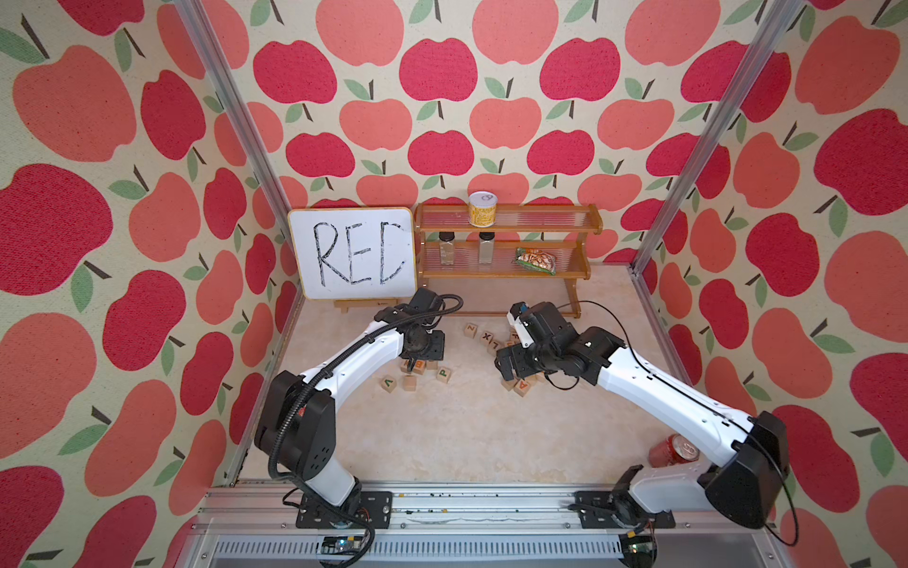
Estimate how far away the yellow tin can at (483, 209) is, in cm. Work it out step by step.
True span: about 9.9 cm
Edge pixels: (483, 190), (483, 228)
Span in the image = 228 - 190 = 38 px
Focal length: about 350 px
Depth = focal length * true span / span in the image = 350 * 9.9 / 38 = 91.2 cm
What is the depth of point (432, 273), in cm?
98.8
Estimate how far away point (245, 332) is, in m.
0.90
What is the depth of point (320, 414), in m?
0.43
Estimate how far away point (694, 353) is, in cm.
96.9
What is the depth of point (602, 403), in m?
0.91
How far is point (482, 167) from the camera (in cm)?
100.3
